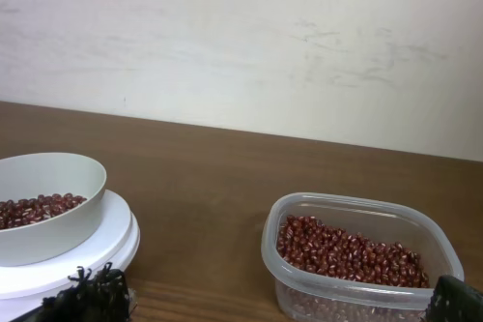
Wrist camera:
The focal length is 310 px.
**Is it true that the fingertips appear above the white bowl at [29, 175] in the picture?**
no

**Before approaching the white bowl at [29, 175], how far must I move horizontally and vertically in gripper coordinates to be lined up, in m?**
left: 0.252 m and down: 0.057 m

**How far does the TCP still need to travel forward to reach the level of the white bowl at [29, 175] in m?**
0.204 m

